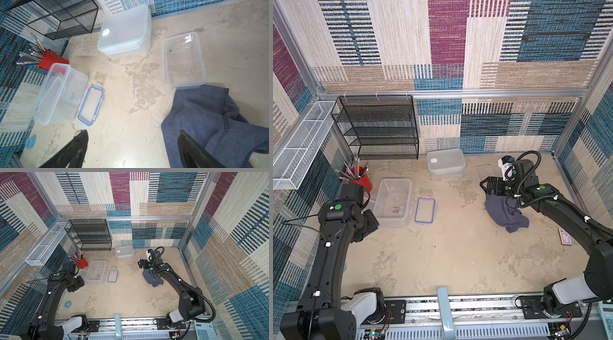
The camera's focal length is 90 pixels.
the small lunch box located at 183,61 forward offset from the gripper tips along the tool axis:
21.5 cm
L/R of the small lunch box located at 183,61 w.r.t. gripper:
Right
